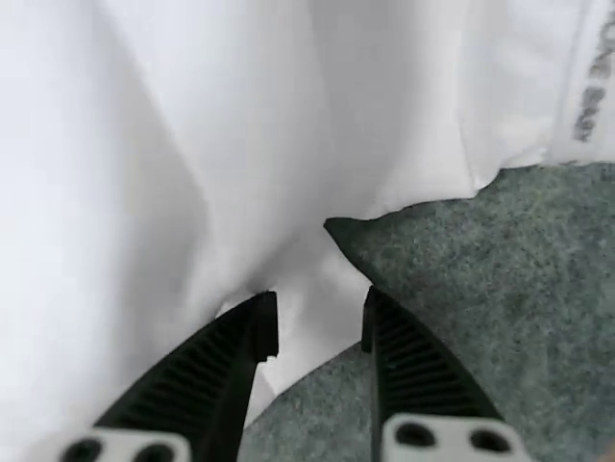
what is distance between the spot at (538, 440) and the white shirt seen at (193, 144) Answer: That's roughly 154 millimetres.
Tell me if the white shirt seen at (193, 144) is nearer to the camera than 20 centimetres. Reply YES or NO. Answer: YES
